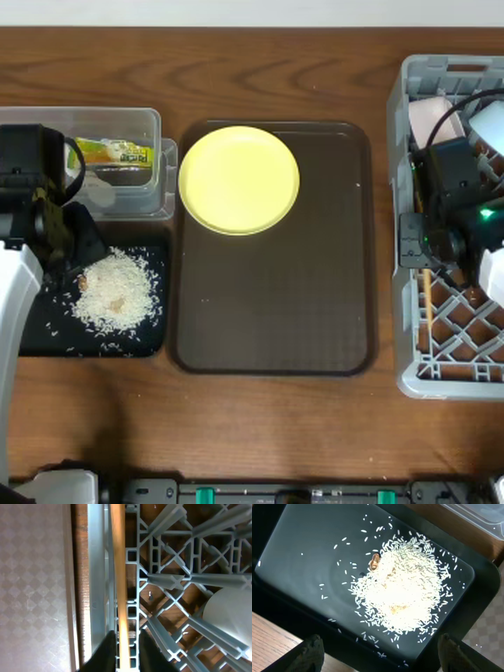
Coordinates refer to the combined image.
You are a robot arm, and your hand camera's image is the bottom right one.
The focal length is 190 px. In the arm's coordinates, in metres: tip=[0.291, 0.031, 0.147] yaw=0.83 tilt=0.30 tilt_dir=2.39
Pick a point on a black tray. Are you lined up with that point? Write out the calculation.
Black tray: at (277, 540)
Going straight down, the gripper lands at: (378, 584)
Offset right in the picture: about -0.128 m
Offset up in the picture: about 0.055 m
Picture right, in the arm's axes = (cos(yaw), sin(yaw)) = (cos(0.83), sin(0.83)) = (0.675, 0.738)
Picture up, in the arm's axes = (-sin(yaw), cos(yaw)) = (-0.738, 0.675)
Move = offset right * picture right + offset up * picture up = -0.128 * (0.675, 0.738) + 0.055 * (-0.738, 0.675) = (-0.127, -0.057) m
New position = tip + move = (0.291, 0.031) + (-0.127, -0.057) = (0.164, -0.026) m
Length of the move = sqrt((-0.127)^2 + (-0.057)^2) = 0.139 m
Lined up (within 0.02 m)? 0.139 >= 0.02, so no
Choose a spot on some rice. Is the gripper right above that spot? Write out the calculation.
Rice: at (402, 590)
Going straight down, the gripper lands at: (378, 584)
Offset right in the picture: about 0.031 m
Offset up in the picture: about -0.007 m
Picture right, in the arm's axes = (cos(yaw), sin(yaw)) = (cos(0.83), sin(0.83)) = (0.675, 0.738)
Picture up, in the arm's axes = (-sin(yaw), cos(yaw)) = (-0.738, 0.675)
Move = offset right * picture right + offset up * picture up = 0.031 * (0.675, 0.738) + (-0.007) * (-0.738, 0.675) = (0.026, 0.018) m
New position = tip + move = (0.291, 0.031) + (0.026, 0.018) = (0.317, 0.049) m
Length of the move = sqrt(0.026^2 + 0.018^2) = 0.032 m
Lined up (within 0.02 m)? 0.032 >= 0.02, so no
